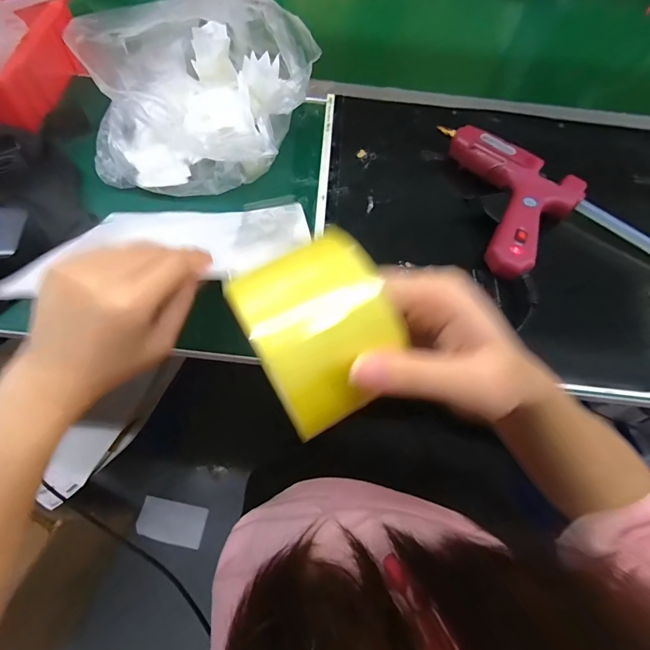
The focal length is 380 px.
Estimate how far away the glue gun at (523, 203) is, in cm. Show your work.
Endpoints: (437, 128), (581, 203)
True size ≈ 17.4 cm
Size in the image = sqrt((581 - 437)^2 + (203 - 128)^2) = 162 px
Distance = focal length * true size / size in the image = 380 * 17.4 / 162 = 40.8 cm
